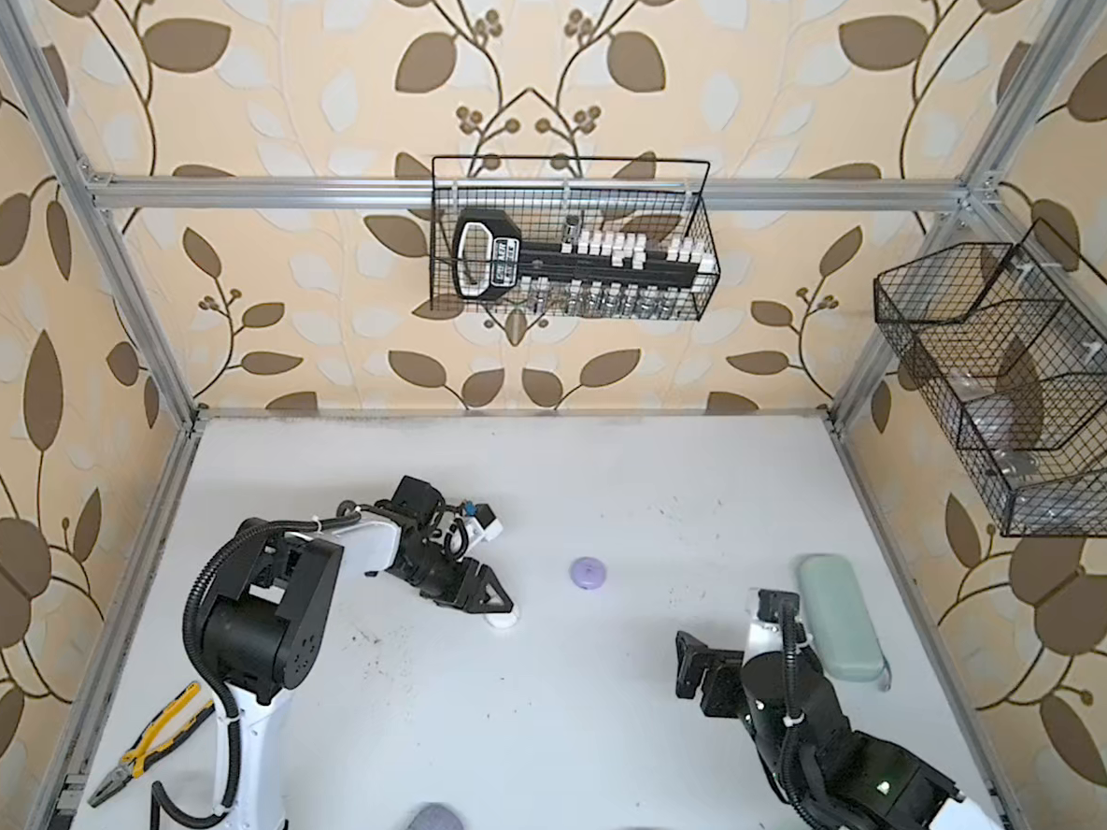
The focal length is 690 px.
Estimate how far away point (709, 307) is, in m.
0.880
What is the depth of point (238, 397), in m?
1.251
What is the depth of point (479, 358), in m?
1.173
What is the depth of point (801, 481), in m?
1.134
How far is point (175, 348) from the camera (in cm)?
116.3
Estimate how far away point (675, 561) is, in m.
1.041
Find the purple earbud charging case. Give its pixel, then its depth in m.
(588, 573), 1.000 m
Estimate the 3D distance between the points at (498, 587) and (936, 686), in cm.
59.3
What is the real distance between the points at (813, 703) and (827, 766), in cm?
6.6
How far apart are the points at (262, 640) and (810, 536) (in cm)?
86.2
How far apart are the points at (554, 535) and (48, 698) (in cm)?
72.8
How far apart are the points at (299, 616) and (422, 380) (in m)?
0.714
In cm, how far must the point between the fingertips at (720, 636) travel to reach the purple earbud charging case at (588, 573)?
24.4
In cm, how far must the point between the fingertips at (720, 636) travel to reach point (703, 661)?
9.7
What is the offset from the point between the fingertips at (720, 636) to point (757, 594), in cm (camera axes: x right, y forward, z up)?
0.1, -9.9, 6.4
